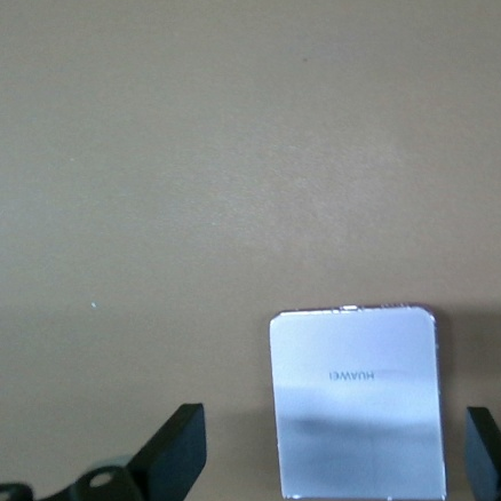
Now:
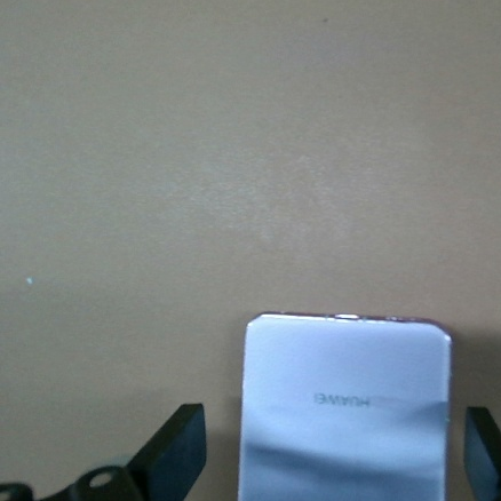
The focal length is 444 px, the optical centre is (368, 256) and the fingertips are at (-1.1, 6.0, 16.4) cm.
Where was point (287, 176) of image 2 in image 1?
[289, 196]
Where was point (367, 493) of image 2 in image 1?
[380, 449]
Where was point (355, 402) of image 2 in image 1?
[362, 376]
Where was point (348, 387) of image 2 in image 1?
[355, 364]
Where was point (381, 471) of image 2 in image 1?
[389, 430]
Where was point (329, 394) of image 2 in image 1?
[341, 371]
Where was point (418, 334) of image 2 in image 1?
[407, 316]
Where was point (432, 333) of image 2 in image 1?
[419, 314]
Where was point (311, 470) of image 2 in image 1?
[334, 434]
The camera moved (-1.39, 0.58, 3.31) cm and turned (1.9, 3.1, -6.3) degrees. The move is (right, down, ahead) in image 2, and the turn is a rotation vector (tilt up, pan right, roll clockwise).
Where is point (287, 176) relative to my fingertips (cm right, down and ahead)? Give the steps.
Same point in image 1: (289, 196)
Lens distortion: small
Without the rotation = (289, 196) rotated by (-1.9, -3.1, 6.3) degrees = (271, 201)
Parallax in y = 201 - 176 = 25 px
Pixels from centre = 201 - 256 = -55 px
Depth = (focal length × move down - pixels from centre × move ahead) / parallax = (444 × 0.58 - (-55) × 3.31) / 25 = (257.52 - (-182.05)) / 25 = 439.57 / 25 = 17.6 cm
Right of the camera = (x - centre x) × depth / focal length = (287 - 368) × 17.6 / 444 = -3.2 cm
Down from the camera = (y - centre y) × depth / focal length = (176 - 256) × 17.6 / 444 = -3.2 cm
From the fingertips = (right, down, depth) - fingertips = (-3.2, -3.2, 17.6) - (-1.1, 6.0, 16.4) = (-2.1, -9.2, 1.2) cm
Is that point where the fingertips would close? no
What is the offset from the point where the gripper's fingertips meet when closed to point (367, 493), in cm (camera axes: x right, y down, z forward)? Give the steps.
Same point in image 1: (380, 449)
Lens distortion: small
Without the rotation = (380, 449) rotated by (-1.9, -3.1, 6.3) degrees = (334, 466)
Parallax in x = 334 - 367 = -33 px
Pixels from centre = 334 - 368 = -34 px
Depth = (focal length × move right - pixels from centre × move ahead) / parallax = (444 × (-1.39) - (-34) × 3.31) / (-33) = (-617.16 - (-112.54)) / (-33) = -504.62 / (-33) = 15.3 cm
Right of the camera = (x - centre x) × depth / focal length = (367 - 368) × 15.3 / 444 = 0.0 cm
Down from the camera = (y - centre y) × depth / focal length = (493 - 256) × 15.3 / 444 = 8.2 cm
From the fingertips = (right, down, depth) - fingertips = (0.0, 8.2, 15.3) - (-1.1, 6.0, 16.4) = (1.1, 2.2, -1.1) cm
Is that point where the fingertips would close? no
